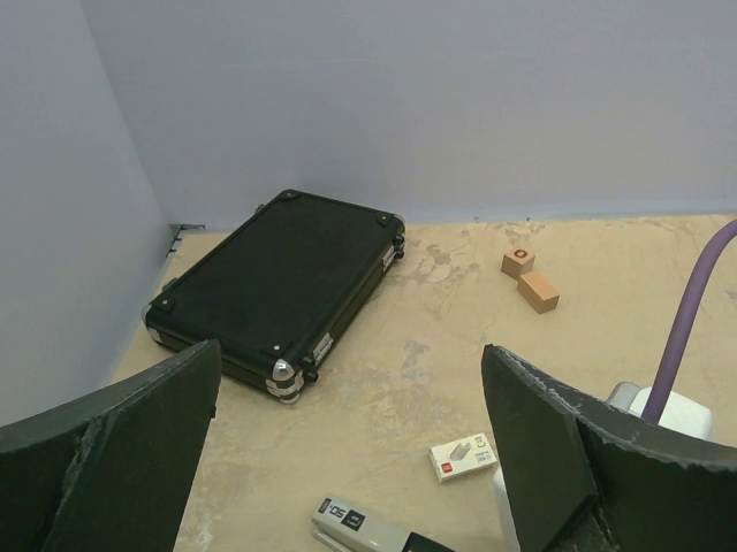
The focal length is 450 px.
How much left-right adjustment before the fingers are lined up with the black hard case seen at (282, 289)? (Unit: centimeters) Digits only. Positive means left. +10
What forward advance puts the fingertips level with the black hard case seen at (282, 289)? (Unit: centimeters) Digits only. 26
